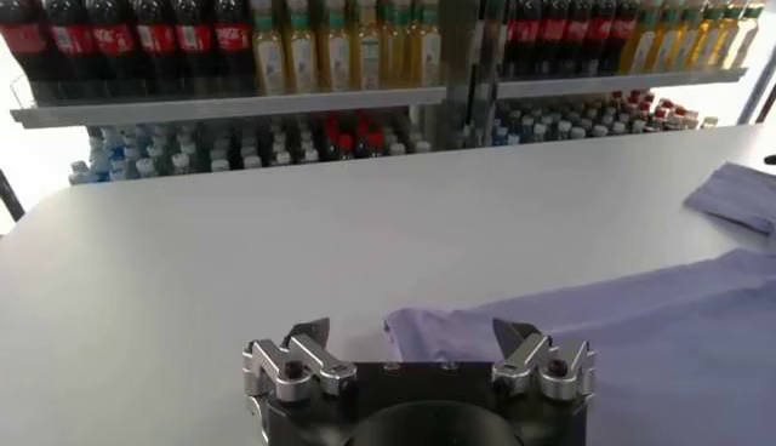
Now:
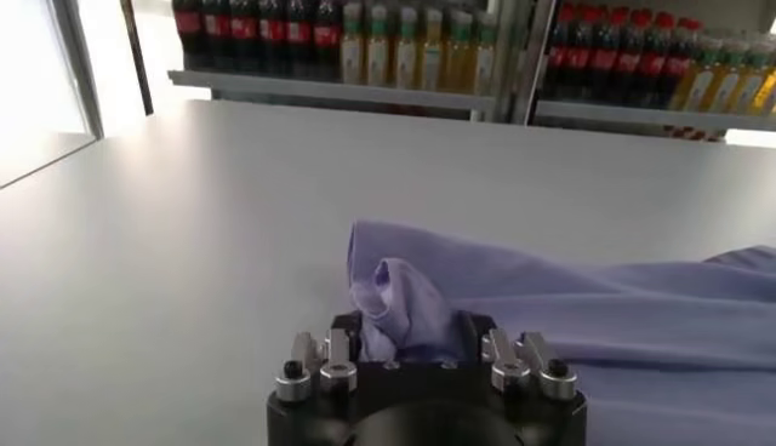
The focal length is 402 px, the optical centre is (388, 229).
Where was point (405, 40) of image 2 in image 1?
[335, 32]
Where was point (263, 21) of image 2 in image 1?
[142, 27]
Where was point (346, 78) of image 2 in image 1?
[268, 88]
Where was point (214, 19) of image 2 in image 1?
[66, 32]
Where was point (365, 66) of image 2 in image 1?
[290, 70]
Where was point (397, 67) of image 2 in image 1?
[329, 66]
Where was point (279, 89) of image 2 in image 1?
[183, 113]
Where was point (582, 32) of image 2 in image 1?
[531, 1]
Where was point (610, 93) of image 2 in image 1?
[562, 66]
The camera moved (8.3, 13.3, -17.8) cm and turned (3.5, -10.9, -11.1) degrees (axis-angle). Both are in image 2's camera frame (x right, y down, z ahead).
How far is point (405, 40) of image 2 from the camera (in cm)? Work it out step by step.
Same point in image 1: (335, 32)
Lens distortion: small
With the camera's turn undone = (335, 32) rotated by (-3.5, 10.9, 11.1) degrees = (447, 62)
Parallax in x = 447 − 405 = 42 px
Pixels from centre = 447 − 388 = 59 px
Depth = (focal length × move right − pixels from centre × move ahead) / parallax = (402 × 8.3 − 59 × (-17.8)) / 42 = (3336.6 − (-1050.2)) / 42 = 4386.8 / 42 = 104.4 cm
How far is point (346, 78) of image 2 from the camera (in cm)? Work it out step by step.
Same point in image 1: (268, 88)
Lens distortion: small
With the camera's turn undone = (268, 88) rotated by (-3.5, 10.9, 11.1) degrees = (374, 107)
Parallax in y = 107 − 78 = 29 px
Pixels from centre = 107 − 229 = -122 px
Depth = (focal length × move down − pixels from centre × move ahead) / parallax = (402 × 13.3 − (-122) × (-17.8)) / 29 = (5346.6 − 2171.6) / 29 = 3175 / 29 = 109.5 cm
